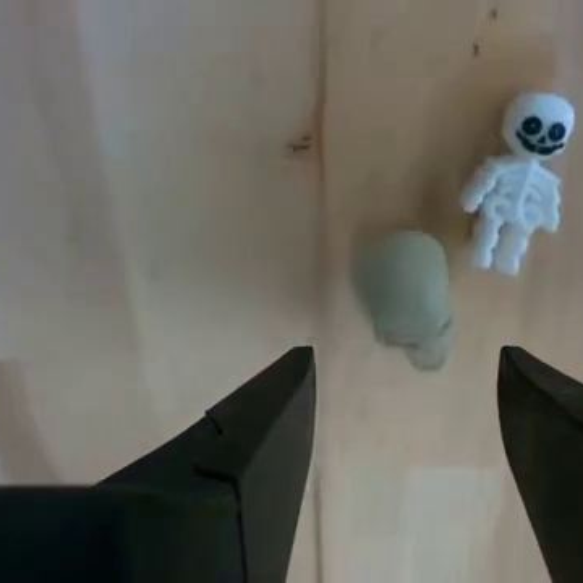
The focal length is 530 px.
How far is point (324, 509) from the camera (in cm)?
14.5
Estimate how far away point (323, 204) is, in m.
0.11
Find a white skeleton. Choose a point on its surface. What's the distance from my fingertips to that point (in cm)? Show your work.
Where the fingertips would meet: at (420, 379), depth ≈ 10.9 cm
White skeleton: at (512, 191), depth ≈ 10.1 cm
Ahead = object depth - fingertip depth = 10.1 - 10.9 = -0.8 cm
Right of the fingertips ≈ 1.7 cm
Down from the fingertips ≈ -3.7 cm
Distance = √(ahead² + right² + down²) = √((-0.8)² + 1.7² + (-3.7)²) = 4.1 cm
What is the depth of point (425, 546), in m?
0.15
